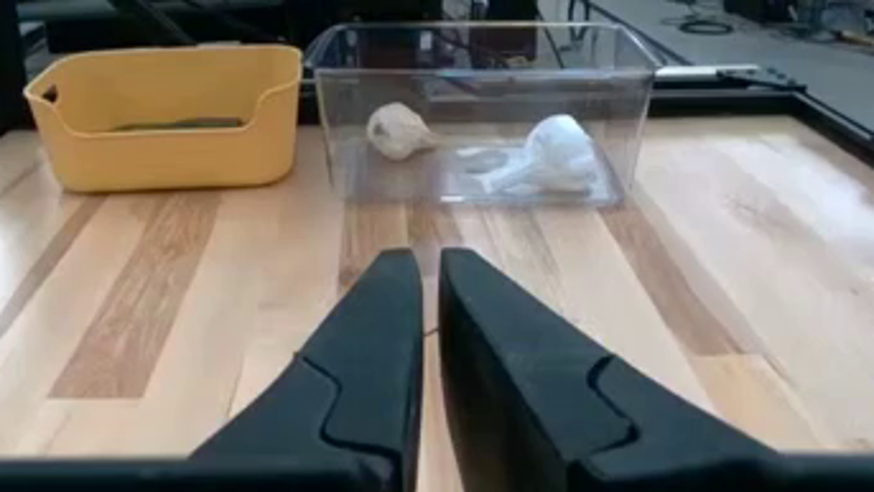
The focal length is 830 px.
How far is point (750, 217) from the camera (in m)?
0.519
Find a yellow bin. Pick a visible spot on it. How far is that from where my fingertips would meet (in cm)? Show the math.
Where the fingertips would meet: pixel (429, 289), depth ≈ 10.9 cm
Yellow bin: pixel (110, 100), depth ≈ 72.1 cm
Forward = object depth − fingertip depth = 72.1 − 10.9 = 61.2 cm
Right of the fingertips ≈ -21.7 cm
Down from the fingertips ≈ -5.9 cm
Straight-line distance = √(forward² + right² + down²) = √(61.2² + (-21.7)² + (-5.9)²) = 65.2 cm
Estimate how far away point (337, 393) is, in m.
0.068
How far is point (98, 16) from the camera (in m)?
1.048
